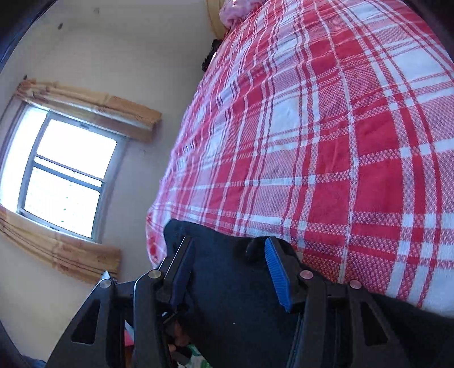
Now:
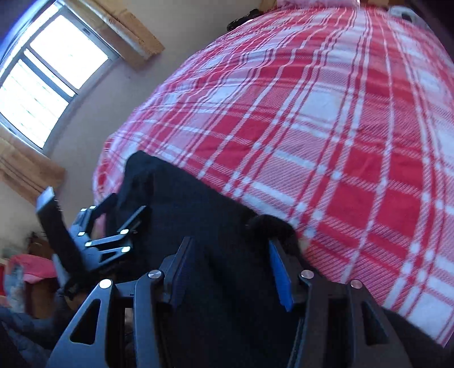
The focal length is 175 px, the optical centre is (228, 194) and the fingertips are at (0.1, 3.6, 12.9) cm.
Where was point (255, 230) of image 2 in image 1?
[253, 251]
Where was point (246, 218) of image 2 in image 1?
[245, 245]
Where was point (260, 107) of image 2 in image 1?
[242, 145]
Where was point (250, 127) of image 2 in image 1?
[239, 167]
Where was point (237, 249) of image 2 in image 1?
[243, 275]
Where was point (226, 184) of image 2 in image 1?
[234, 225]
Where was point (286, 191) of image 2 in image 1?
[275, 213]
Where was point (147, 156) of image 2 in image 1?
[177, 221]
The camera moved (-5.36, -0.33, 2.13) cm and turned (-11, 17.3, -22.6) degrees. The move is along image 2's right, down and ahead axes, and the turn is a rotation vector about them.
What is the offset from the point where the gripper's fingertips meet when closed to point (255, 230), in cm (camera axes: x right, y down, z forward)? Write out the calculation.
Match in image 1: (253, 251)
Lens distortion: small
Corrected for the turn = (253, 251) rotated by (11, -17.3, 22.6) degrees = (184, 212)
Parallax in x = 184 - 255 = -71 px
Pixels from centre = 184 - 228 = -44 px
Depth = (focal length * move right - pixels from centre * move ahead) / parallax = (175 * (-5.36) - (-44) * 2.13) / (-71) = (-938 - (-93.72)) / (-71) = -844.28 / (-71) = 11.9 cm
Right of the camera = (x - centre x) * depth / focal length = (255 - 228) * 11.9 / 175 = 1.8 cm
Down from the camera = (y - centre y) * depth / focal length = (230 - 194) * 11.9 / 175 = 2.4 cm
From the fingertips = (right, down, depth) - fingertips = (1.8, 2.4, 11.9) - (0.1, 3.6, 12.9) = (1.7, -1.2, -1.0) cm
Would closing now pinch that exact spot? maybe
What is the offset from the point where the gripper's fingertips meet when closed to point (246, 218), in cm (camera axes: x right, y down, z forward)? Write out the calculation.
Match in image 1: (245, 245)
Lens distortion: small
Corrected for the turn = (245, 245) rotated by (11, -17.3, 22.6) degrees = (179, 204)
Parallax in x = 179 - 246 = -67 px
Pixels from centre = 179 - 228 = -49 px
Depth = (focal length * move right - pixels from centre * move ahead) / parallax = (175 * (-5.36) - (-49) * 2.13) / (-67) = (-938 - (-104.37)) / (-67) = -833.63 / (-67) = 12.4 cm
Right of the camera = (x - centre x) * depth / focal length = (246 - 228) * 12.4 / 175 = 1.3 cm
Down from the camera = (y - centre y) * depth / focal length = (218 - 194) * 12.4 / 175 = 1.7 cm
From the fingertips = (right, down, depth) - fingertips = (1.3, 1.7, 12.4) - (0.1, 3.6, 12.9) = (1.2, -1.9, -0.5) cm
Would closing now pinch that exact spot? no
